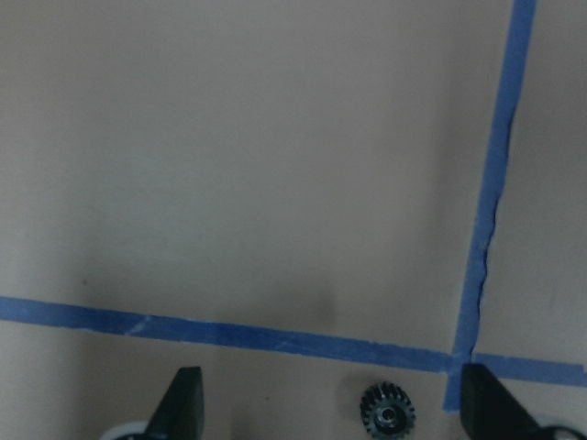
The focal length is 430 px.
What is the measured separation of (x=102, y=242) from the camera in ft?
0.564

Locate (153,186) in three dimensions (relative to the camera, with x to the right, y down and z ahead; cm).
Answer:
(-5.7, -1.4, 17.1)

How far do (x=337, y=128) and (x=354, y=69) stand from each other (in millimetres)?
24

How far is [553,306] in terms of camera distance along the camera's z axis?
0.580 ft

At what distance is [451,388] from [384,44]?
14.4cm

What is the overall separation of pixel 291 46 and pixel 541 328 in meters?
0.155

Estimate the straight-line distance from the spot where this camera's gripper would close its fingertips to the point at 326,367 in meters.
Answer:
0.016

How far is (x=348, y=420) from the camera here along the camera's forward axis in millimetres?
178

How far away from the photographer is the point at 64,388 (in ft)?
0.574

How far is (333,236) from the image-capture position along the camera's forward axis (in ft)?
0.568

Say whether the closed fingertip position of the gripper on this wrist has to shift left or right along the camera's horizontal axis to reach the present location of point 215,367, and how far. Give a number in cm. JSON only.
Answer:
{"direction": "left", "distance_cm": 4.6}

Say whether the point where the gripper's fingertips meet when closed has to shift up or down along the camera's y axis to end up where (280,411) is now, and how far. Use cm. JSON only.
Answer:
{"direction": "down", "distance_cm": 2.1}

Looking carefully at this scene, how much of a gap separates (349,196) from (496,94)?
0.072 m

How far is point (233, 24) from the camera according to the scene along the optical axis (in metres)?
0.168

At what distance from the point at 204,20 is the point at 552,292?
180mm

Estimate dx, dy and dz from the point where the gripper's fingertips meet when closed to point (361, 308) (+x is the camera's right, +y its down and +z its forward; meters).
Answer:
(0.015, -0.022, 0.015)

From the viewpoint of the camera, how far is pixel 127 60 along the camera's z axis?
0.551 feet

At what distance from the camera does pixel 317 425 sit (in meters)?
0.178

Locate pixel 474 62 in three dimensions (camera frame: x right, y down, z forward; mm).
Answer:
(72, -64, 170)

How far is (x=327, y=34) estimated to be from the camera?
168mm

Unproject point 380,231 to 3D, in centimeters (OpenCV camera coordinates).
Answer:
(3.4, 0.4, 17.3)
